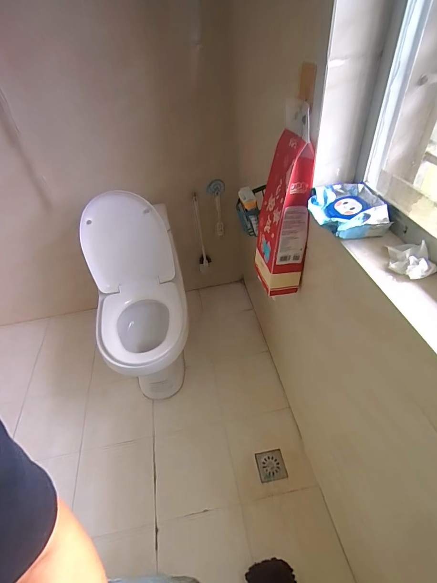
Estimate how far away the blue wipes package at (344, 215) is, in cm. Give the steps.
Endpoints: (308, 210), (388, 210)
Physical size: about 17.4 cm
Apparent size = 388 - 308 = 80 px
Focal length: about 310 px
Depth = focal length * physical size / apparent size = 310 * 17.4 / 80 = 67.4 cm
